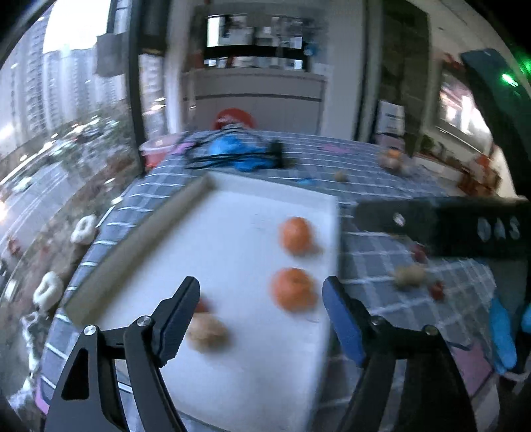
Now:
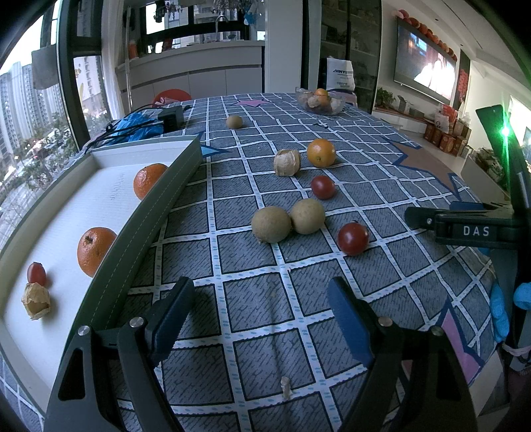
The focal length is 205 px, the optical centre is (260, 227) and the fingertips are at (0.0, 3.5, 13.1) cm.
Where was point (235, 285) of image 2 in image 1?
[392, 314]
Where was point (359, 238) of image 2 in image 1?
[439, 289]
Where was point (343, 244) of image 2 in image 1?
[433, 292]
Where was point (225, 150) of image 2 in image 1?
[344, 205]
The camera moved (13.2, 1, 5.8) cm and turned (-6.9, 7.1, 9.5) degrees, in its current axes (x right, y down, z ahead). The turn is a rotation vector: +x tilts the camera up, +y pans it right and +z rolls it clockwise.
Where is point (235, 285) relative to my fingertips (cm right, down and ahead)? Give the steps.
In image 1: (392, 314)
Lens distortion: too large to triangulate
Depth ~ 12.2 cm
Right of the camera = (x - centre x) * depth / focal length = (235 - 260) * 12.2 / 205 = -1.5 cm
Down from the camera = (y - centre y) * depth / focal length = (285 - 227) * 12.2 / 205 = 3.5 cm
Offset = (right, down, depth) - fingertips = (-1.5, 3.5, 12.2) - (0.0, 3.5, 13.1) = (-1.5, 0.0, -0.9) cm
Between the fingers? yes
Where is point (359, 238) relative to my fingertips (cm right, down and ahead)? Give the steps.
In image 1: (439, 289)
Lens distortion: too large to triangulate
Depth ~ 12.8 cm
Right of the camera ~ 6.7 cm
Down from the camera ~ 0.8 cm
Offset = (right, down, depth) - fingertips = (6.7, 0.8, 12.8) - (0.0, 3.5, 13.1) = (6.7, -2.7, -0.3) cm
Between the fingers? no
